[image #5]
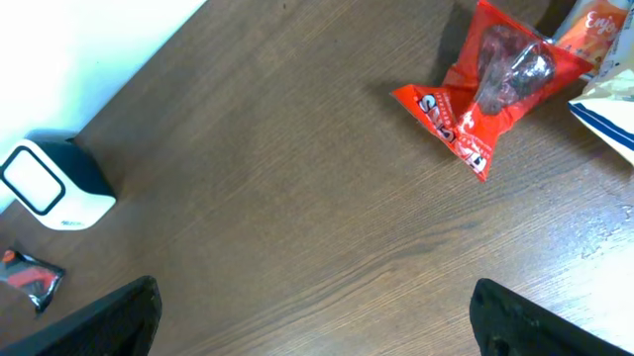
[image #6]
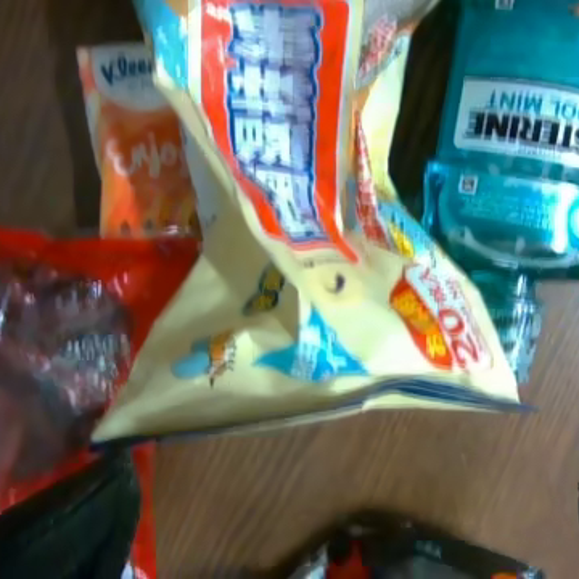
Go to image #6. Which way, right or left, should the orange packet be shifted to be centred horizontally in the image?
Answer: Right.
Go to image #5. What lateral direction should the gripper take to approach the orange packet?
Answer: Right.
